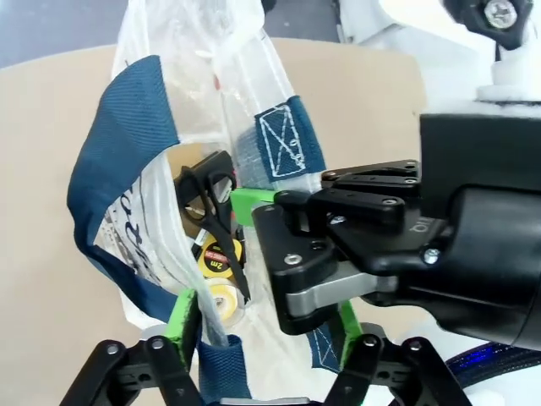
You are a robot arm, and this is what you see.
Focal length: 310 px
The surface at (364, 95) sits 51.1 centimetres from the camera.
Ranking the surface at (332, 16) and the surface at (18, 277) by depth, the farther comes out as the surface at (332, 16).
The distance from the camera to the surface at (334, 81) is 48.2 centimetres.
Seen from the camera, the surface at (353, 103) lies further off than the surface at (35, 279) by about 20.1 centimetres.
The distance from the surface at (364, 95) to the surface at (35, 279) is 59.3 centimetres.
